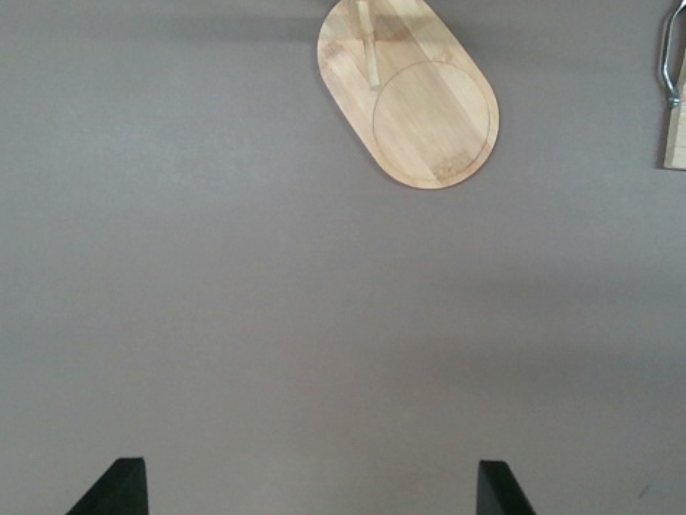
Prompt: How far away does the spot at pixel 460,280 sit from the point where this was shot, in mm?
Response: 602

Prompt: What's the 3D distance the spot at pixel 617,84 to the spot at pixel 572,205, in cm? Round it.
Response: 13

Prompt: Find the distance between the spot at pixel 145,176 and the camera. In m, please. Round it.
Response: 0.60

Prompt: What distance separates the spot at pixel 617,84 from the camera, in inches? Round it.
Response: 23

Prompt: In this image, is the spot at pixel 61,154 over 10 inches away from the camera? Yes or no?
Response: yes

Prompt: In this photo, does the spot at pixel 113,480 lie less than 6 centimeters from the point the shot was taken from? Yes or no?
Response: no

